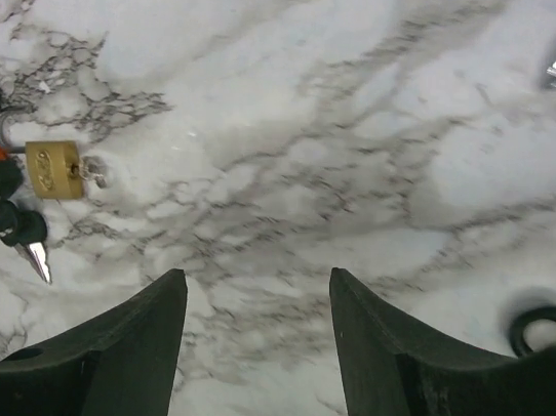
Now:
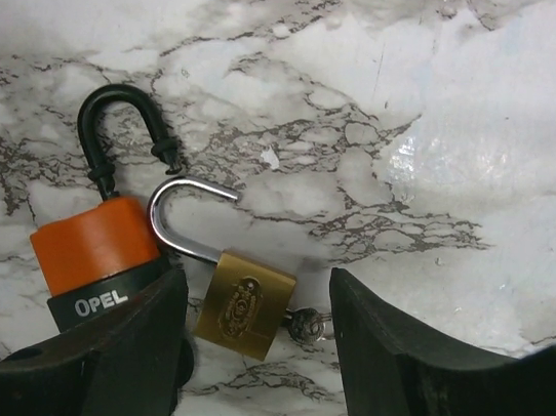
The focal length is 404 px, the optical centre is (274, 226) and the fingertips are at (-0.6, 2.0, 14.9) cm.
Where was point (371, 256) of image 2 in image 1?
[112, 133]
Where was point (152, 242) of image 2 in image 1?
out of view
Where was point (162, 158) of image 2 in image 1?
out of view
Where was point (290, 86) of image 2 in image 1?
[40, 38]
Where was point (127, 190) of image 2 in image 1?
out of view
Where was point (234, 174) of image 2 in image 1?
[31, 102]
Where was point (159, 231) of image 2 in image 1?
[1, 144]
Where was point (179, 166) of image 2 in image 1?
out of view
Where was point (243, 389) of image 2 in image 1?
[75, 240]
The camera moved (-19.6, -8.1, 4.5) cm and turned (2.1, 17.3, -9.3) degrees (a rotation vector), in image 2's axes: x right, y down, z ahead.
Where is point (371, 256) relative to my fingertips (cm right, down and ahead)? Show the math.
Same point in image 1: (112, 133)
Lens distortion: small
With the camera's turn undone = (112, 133) rotated by (-2.1, -17.3, 9.3) degrees = (-31, 92)
Parallax in x = -31 - 371 = -402 px
Pixels from centre = -31 - 274 = -305 px
Depth = (focal length * move right - pixels from centre * move ahead) / parallax = (404 * (-19.6) - (-305) * 4.5) / (-402) = (-7918.4 - (-1372.5)) / (-402) = -6545.9 / (-402) = 16.3 cm
Right of the camera = (x - centre x) * depth / focal length = (371 - 274) * 16.3 / 404 = 3.9 cm
Down from the camera = (y - centre y) * depth / focal length = (256 - 226) * 16.3 / 404 = 1.2 cm
From the fingertips = (right, down, depth) - fingertips = (3.9, 1.2, 16.3) - (-0.6, 2.0, 14.9) = (4.5, -0.8, 1.4) cm
Between the fingers? maybe
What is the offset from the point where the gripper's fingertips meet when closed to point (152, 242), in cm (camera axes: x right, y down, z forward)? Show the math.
Same point in image 1: out of view, so can't triangulate
Depth by eye ≈ 15.2 cm
Right of the camera = (x - centre x) * depth / focal length = (152 - 274) * 15.2 / 404 = -4.6 cm
Down from the camera = (y - centre y) * depth / focal length = (242 - 226) * 15.2 / 404 = 0.6 cm
From the fingertips = (right, down, depth) - fingertips = (-4.6, 0.6, 15.2) - (-0.6, 2.0, 14.9) = (-4.0, -1.4, 0.3) cm
Between the fingers? maybe
